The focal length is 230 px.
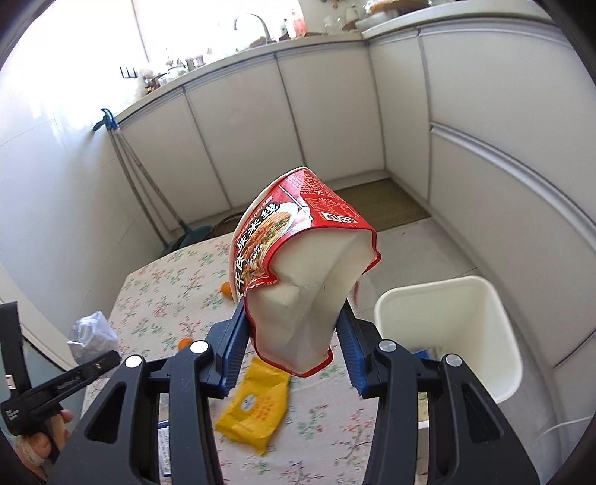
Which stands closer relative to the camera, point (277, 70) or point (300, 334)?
point (300, 334)

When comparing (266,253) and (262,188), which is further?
(262,188)

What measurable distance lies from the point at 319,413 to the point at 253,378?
104mm

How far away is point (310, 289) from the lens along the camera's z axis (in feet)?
0.305

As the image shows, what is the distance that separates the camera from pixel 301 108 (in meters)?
0.849

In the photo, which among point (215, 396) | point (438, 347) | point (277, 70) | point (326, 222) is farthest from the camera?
point (277, 70)

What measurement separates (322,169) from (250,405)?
100.4 centimetres

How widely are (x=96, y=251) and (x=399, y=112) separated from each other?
125.6 centimetres

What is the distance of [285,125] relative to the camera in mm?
891

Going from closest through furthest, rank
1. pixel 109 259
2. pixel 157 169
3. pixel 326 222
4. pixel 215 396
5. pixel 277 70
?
1. pixel 215 396
2. pixel 326 222
3. pixel 109 259
4. pixel 277 70
5. pixel 157 169

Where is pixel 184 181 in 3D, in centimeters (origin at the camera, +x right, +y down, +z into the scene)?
(-51.8, -31.0, 98.1)

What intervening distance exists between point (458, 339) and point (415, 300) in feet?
0.644

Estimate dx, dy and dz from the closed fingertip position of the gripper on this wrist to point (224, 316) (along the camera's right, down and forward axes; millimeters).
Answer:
(-128, 92, 268)

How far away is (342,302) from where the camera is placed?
0.104 meters

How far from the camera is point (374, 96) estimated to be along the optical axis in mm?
828

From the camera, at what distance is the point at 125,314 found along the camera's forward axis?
1.495 ft

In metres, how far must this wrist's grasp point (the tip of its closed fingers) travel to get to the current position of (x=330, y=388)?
0.204

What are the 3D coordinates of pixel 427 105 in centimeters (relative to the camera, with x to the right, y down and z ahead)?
(42.5, -44.8, 53.2)

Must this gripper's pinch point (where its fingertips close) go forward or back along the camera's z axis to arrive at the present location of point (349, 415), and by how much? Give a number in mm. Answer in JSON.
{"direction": "forward", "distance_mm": 94}

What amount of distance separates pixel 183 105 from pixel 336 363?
104.1 centimetres

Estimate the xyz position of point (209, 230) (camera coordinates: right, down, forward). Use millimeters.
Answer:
(-392, -78, 1019)

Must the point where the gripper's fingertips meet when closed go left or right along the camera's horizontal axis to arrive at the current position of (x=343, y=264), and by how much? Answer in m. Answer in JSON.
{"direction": "right", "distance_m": 0.021}

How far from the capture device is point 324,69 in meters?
0.744

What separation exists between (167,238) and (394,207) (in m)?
1.155

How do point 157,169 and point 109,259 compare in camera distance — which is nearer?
point 109,259

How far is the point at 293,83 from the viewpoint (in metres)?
0.777

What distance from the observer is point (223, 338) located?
0.085 metres
